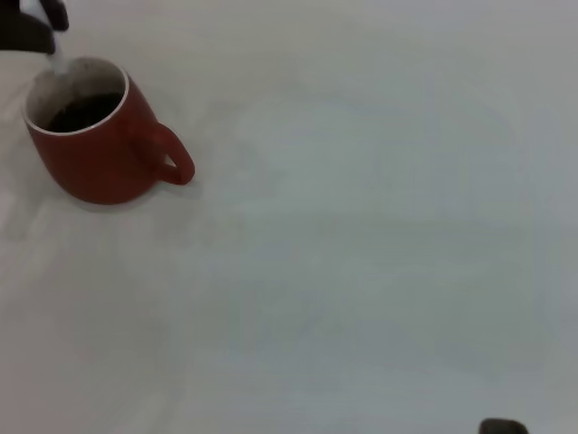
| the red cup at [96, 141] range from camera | 20.1 inches |
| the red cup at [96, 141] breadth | 3.9 inches |
